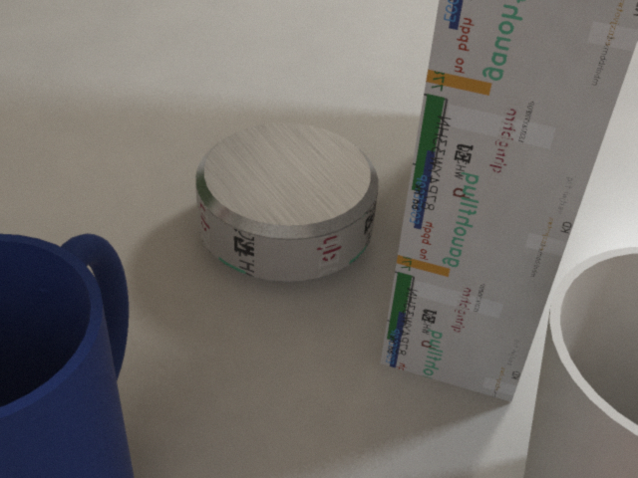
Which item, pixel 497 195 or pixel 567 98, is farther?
pixel 497 195

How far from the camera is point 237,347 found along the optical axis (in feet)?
1.143

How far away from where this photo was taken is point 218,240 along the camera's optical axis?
0.371 metres

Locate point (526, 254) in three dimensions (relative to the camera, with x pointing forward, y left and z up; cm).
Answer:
(28.3, -7.1, -0.5)

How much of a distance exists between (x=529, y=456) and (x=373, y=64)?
309 mm

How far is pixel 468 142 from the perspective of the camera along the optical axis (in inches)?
10.32

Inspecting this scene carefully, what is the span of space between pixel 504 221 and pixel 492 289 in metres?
0.032

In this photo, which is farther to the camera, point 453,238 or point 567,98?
point 453,238

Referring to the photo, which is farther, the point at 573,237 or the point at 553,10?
the point at 573,237

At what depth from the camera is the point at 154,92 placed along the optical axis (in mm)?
488

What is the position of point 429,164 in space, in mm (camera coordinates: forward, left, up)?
(272, -36, 24)

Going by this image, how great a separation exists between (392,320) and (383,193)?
11.8cm

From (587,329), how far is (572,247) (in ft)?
0.446

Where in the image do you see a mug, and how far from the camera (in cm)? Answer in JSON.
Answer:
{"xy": [41, 344], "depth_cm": 25.9}

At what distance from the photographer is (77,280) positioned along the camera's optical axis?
8.90 inches

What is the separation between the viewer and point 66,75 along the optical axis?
1.629ft

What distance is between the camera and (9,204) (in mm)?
407

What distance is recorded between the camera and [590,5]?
0.729 feet
